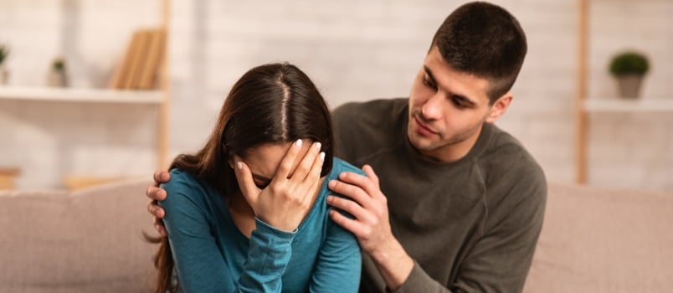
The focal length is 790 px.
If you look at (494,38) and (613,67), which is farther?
(613,67)

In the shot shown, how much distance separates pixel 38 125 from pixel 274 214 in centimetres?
242

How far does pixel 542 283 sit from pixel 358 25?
1.94 metres

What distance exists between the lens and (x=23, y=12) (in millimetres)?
3328

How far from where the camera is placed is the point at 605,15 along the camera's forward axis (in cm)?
367

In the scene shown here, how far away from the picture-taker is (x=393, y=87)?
3.53 meters

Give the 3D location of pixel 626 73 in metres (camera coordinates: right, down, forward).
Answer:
(1.27, -0.32, 3.46)

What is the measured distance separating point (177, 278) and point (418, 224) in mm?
531

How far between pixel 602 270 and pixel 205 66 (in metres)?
2.10

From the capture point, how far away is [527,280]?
1.82 m

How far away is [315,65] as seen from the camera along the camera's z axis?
3479 millimetres

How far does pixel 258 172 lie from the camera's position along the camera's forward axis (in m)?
1.28

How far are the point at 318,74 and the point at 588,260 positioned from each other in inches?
74.5

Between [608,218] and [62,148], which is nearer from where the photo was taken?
[608,218]

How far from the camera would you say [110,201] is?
184cm

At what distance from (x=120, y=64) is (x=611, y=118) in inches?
87.5

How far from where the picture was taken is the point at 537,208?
1686 millimetres

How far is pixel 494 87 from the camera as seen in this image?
1.67 metres

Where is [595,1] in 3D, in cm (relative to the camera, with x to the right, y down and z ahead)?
(120, -67, 367)

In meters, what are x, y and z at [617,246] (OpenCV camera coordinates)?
(0.64, 0.23, 1.81)

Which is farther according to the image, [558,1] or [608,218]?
[558,1]
